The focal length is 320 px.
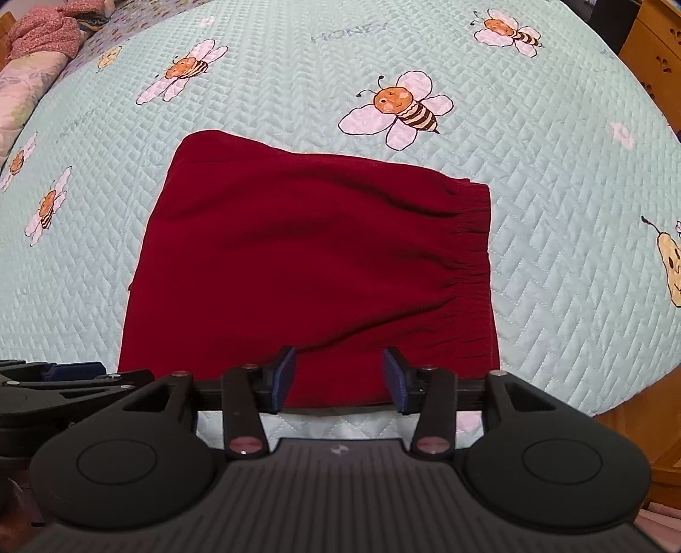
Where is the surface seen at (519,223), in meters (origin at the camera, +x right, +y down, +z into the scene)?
(0.158, -0.050, 0.248)

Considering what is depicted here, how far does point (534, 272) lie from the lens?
23.2 cm

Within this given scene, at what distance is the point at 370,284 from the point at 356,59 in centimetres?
31.9

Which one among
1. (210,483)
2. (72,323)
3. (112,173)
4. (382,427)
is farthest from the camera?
(112,173)

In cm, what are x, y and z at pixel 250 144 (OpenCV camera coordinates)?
(-8.7, -12.9, 27.7)

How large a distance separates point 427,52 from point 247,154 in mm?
289

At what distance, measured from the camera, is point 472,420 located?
196 millimetres

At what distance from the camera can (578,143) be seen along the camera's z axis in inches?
10.71

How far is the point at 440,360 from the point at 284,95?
333 mm

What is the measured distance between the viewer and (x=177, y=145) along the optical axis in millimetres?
326

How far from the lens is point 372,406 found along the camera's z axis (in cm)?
21.2

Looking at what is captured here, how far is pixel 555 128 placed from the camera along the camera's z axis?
28.1cm

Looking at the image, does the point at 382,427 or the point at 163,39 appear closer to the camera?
the point at 382,427

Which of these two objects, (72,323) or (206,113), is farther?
(206,113)

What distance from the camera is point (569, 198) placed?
25.1 centimetres

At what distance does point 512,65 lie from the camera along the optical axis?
1.062 feet

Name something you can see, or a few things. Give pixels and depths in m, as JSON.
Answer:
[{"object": "dark red garment", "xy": [315, 272], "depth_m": 0.226}, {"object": "gathered elastic waistband", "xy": [473, 255], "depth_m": 0.213}]

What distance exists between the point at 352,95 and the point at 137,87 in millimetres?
411
